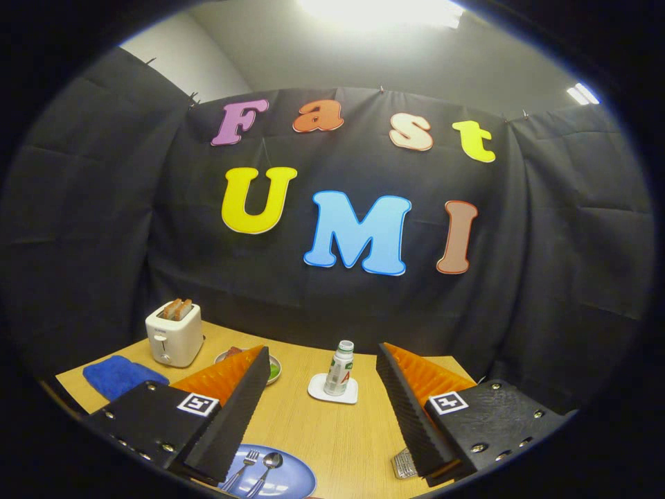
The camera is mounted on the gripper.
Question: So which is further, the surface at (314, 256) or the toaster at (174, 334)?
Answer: the surface at (314, 256)

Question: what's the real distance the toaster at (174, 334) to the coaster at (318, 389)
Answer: roughly 445 mm

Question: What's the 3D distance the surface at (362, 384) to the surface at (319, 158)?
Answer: roughly 888 mm

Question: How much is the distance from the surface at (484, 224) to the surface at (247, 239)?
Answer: roughly 906 mm

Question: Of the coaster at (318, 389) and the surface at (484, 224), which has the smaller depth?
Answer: the coaster at (318, 389)

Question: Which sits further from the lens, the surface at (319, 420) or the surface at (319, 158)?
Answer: the surface at (319, 158)

